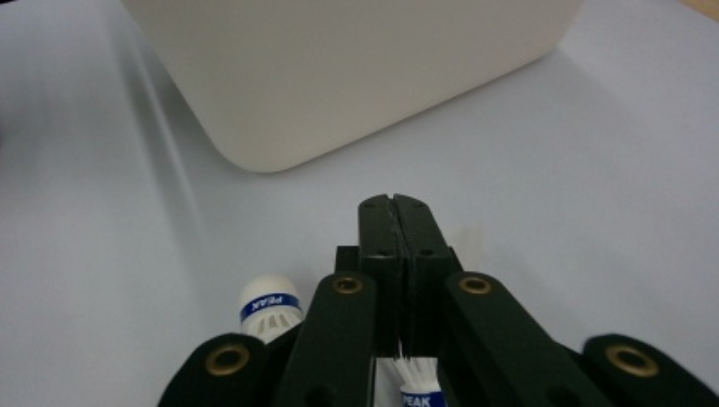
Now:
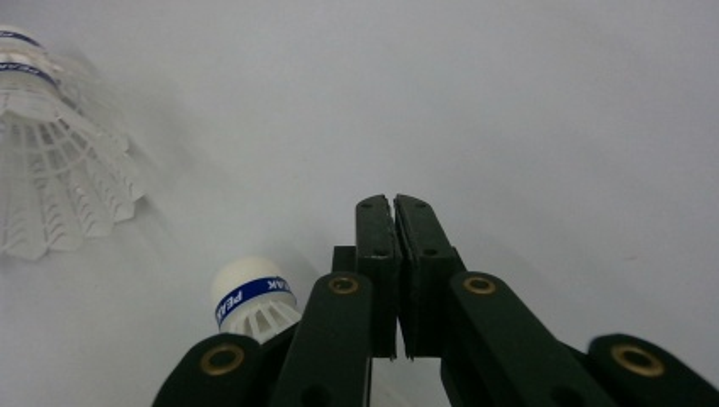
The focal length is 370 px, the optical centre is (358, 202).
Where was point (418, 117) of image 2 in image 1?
out of view
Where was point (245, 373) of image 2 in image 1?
on the gripper
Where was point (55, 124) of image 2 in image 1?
hidden
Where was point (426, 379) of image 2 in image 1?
out of view
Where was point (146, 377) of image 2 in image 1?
out of view
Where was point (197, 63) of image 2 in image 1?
hidden
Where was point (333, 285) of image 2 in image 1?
on the gripper
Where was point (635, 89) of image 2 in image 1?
out of view
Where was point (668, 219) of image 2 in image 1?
out of view
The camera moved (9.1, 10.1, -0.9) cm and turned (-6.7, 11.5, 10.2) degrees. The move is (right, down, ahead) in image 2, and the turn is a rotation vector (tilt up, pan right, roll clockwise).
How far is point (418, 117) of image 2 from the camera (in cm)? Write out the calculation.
In image 1: out of view, so can't triangulate
Depth by eye ≈ 17.9 cm
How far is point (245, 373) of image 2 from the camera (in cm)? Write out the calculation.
In image 1: it moves with the camera, so can't triangulate
Depth by eye ≈ 5.4 cm
